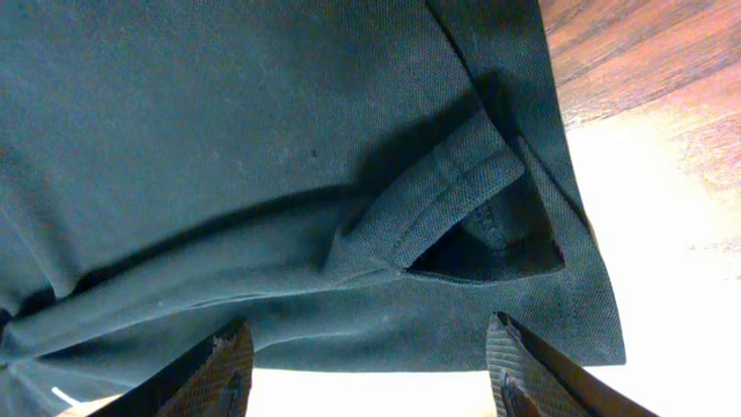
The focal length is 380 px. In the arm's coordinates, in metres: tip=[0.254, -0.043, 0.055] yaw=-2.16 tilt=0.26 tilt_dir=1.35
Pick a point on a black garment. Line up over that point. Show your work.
Black garment: at (286, 167)
Where the gripper would land: (392, 263)
Error right in the image ≈ -0.053 m
Error up in the image ≈ 0.014 m
Image right, in the arm's axes = (cos(yaw), sin(yaw)) = (cos(-2.16), sin(-2.16)) = (-0.556, -0.831)
Image up, in the arm's axes = (-sin(yaw), cos(yaw)) = (0.831, -0.556)
Move = error right · image right + error up · image up = -0.053 · (-0.556, -0.831) + 0.014 · (0.831, -0.556) = (0.041, 0.036) m
Target = tip + move = (0.254, -0.043) + (0.041, 0.036) = (0.295, -0.007) m
Length of the move = √(0.041² + 0.036²) = 0.055 m
Lined up to begin with (within 0.02 m)? 0.055 ≥ 0.02, so no
